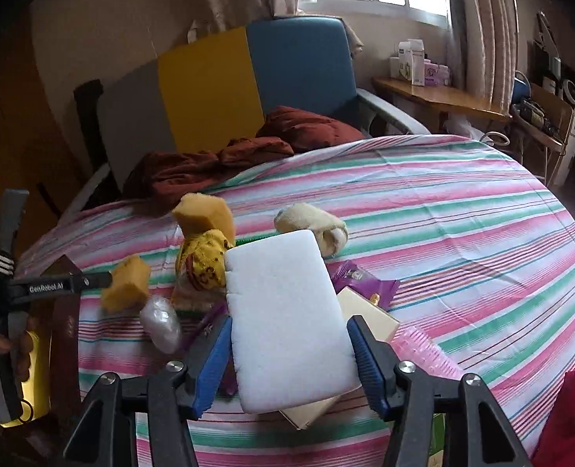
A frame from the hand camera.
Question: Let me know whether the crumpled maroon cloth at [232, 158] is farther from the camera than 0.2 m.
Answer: yes

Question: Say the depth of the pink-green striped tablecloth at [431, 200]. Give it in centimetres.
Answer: The pink-green striped tablecloth at [431, 200] sits about 29.9 cm away.

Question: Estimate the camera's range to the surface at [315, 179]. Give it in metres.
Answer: Approximately 0.367 m.

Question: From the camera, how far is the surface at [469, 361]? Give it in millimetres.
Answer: 143 mm or so.

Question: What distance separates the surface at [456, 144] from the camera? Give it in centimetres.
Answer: The depth is 40.6 cm.

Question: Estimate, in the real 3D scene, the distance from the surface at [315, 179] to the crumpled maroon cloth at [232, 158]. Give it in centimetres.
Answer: Approximately 14.1 cm.

